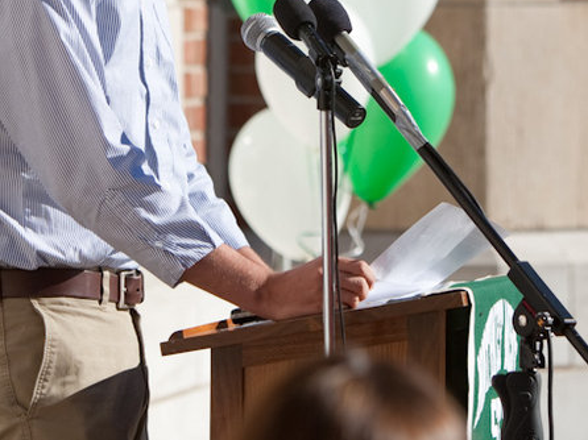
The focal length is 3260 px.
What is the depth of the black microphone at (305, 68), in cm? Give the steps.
Edges: (247, 18), (357, 127)
Real size across the line of sight ≈ 22.5 cm
Size in the image = √((357 − 247)² + (127 − 18)²) = 155 px
Distance from the camera = focal length × real size / size in the image = 3260 × 22.5 / 155 = 473.2 cm
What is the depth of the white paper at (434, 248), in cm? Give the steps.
Edges: (363, 307), (470, 220)
Real size across the line of sight ≈ 19.8 cm
Size in the image = √((470 − 363)² + (307 − 220)²) = 138 px
Distance from the camera = focal length × real size / size in the image = 3260 × 19.8 / 138 = 467.7 cm
